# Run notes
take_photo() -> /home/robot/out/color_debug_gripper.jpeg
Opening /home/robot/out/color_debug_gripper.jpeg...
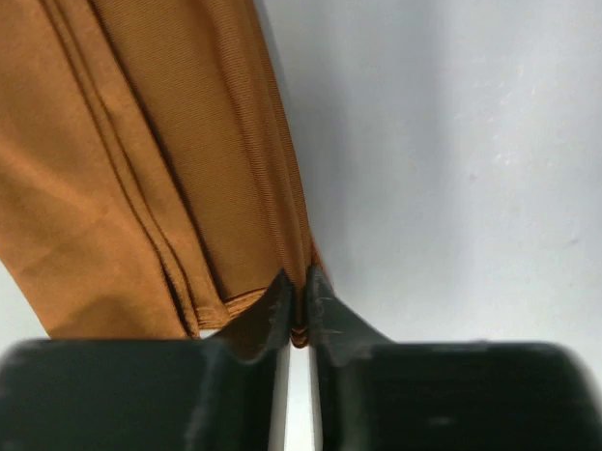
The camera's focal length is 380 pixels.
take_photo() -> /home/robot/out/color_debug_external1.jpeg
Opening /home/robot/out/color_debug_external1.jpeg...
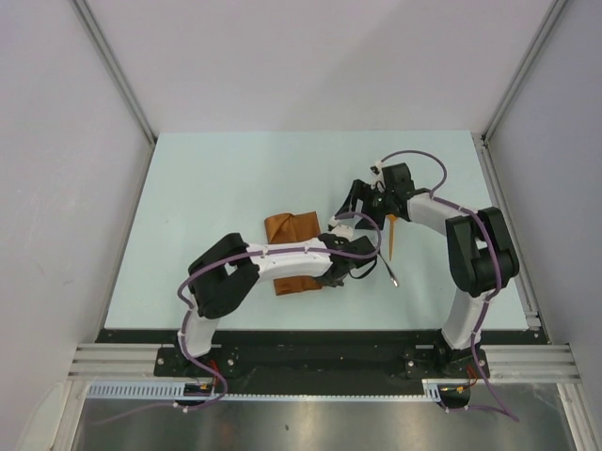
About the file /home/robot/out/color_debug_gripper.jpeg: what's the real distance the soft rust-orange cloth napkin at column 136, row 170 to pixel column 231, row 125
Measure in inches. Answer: 1.7 inches
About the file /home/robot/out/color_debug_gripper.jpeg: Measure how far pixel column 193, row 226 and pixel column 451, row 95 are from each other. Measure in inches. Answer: 4.1 inches
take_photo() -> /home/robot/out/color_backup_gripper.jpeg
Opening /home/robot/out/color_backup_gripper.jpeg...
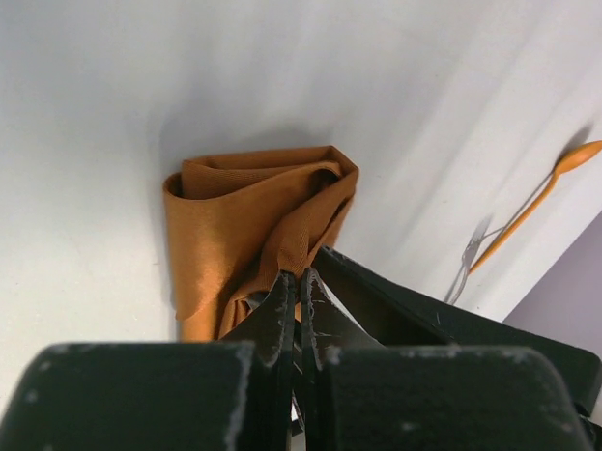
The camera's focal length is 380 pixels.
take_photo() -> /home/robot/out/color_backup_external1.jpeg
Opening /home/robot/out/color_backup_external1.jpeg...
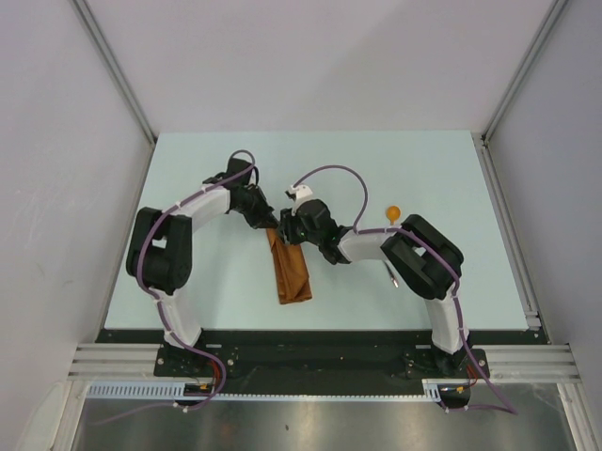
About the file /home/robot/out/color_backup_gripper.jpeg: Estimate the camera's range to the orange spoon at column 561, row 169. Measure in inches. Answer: 13.9 inches
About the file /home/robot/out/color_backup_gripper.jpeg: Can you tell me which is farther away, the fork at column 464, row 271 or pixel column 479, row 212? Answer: The fork at column 464, row 271
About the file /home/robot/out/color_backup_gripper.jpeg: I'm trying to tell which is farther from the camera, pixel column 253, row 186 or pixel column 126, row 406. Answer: Pixel column 253, row 186
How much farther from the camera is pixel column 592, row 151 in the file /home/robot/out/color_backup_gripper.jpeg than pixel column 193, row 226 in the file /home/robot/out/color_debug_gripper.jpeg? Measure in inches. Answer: 7.8 inches
